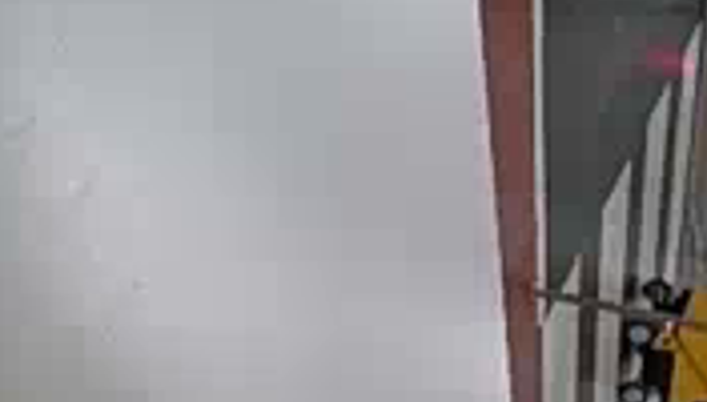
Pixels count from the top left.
Prompt: Is pixel (263, 319) farther from the camera than pixel (387, 319), or is it the other way around? Answer in a sentence.
Response: Depth comparison of pixel (263, 319) and pixel (387, 319): the farther is pixel (387, 319).

Prompt: Please compute the straight-line distance between pixel (568, 323) and pixel (263, 319). Answer in inches. Answer in a sentence.
Response: A string stretched from pixel (568, 323) to pixel (263, 319) would measure 160 inches.

Prompt: Pixel (178, 207) and pixel (560, 82): distance (inches)? Answer in a sentence.
Response: Between pixel (178, 207) and pixel (560, 82), the distance is 135 inches.

